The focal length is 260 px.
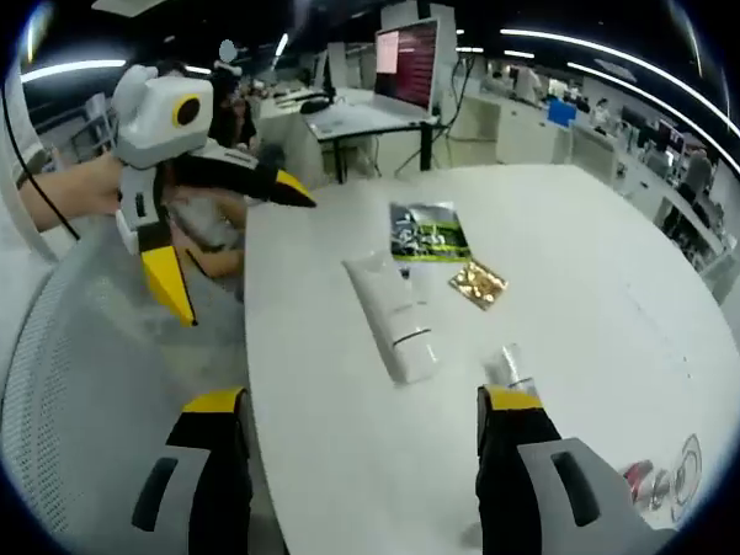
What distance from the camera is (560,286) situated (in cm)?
31.2

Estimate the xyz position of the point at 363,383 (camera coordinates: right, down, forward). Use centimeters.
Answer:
(-0.5, 10.1, 23.6)

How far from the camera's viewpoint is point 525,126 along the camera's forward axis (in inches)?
75.95

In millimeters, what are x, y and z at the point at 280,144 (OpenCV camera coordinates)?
(-631, -945, 1601)

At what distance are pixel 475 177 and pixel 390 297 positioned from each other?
1.505 ft

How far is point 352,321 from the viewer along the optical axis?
0.289m

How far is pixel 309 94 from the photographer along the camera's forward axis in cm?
116.3

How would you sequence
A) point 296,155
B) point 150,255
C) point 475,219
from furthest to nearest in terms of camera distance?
point 296,155 > point 475,219 > point 150,255

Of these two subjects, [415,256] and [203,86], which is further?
[415,256]

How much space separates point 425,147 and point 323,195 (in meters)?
0.383

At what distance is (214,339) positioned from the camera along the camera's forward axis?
0.260 meters

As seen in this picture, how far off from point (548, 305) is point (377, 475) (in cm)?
29.0

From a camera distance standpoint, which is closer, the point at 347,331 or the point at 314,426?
the point at 314,426

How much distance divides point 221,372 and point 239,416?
200 millimetres

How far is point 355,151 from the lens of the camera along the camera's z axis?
5.652 feet

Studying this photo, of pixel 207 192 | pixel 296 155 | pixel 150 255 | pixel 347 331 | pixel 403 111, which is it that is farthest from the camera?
pixel 296 155

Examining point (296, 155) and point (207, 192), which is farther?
point (296, 155)

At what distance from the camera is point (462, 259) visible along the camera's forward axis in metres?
0.357

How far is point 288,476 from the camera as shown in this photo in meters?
0.168

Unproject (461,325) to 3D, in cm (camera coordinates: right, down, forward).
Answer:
(10.3, 5.4, 27.9)

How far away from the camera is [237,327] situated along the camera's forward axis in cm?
28.3

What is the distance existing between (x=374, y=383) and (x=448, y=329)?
102mm

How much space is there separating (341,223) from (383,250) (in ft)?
0.334
